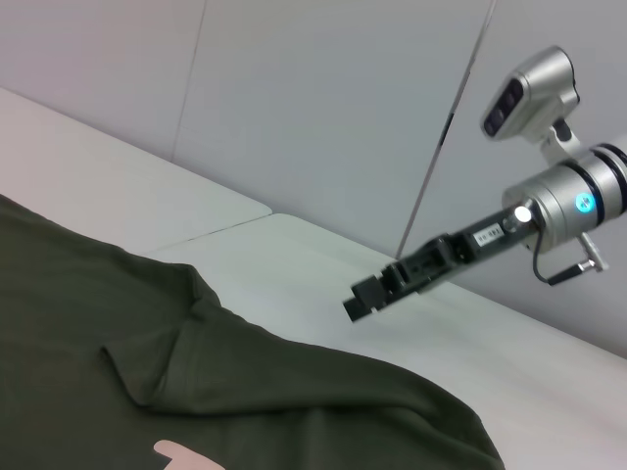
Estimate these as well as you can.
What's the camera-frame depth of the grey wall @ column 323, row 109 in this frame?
~82cm
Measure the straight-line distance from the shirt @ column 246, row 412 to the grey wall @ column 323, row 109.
~52cm
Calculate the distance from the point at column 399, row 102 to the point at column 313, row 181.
~16cm
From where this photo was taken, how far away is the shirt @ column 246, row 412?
~40cm
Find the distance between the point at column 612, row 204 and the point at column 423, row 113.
~34cm
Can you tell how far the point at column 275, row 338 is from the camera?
~47cm
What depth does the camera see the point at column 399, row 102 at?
~78cm
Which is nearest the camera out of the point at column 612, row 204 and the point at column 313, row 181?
the point at column 612, row 204
